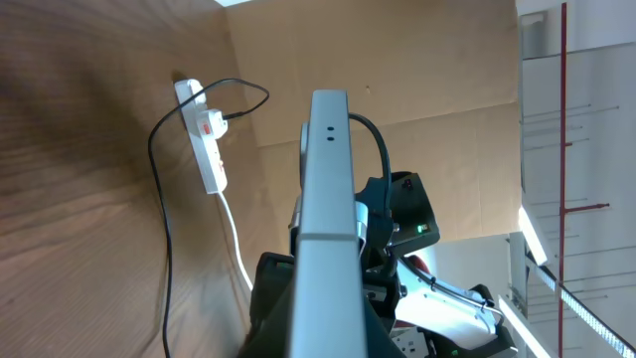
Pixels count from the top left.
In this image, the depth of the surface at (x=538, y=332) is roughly 142.4 inches.
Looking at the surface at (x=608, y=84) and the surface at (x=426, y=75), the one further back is the surface at (x=608, y=84).
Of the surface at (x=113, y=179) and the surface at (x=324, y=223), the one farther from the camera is the surface at (x=113, y=179).
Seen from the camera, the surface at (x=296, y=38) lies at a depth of 36.1 inches.
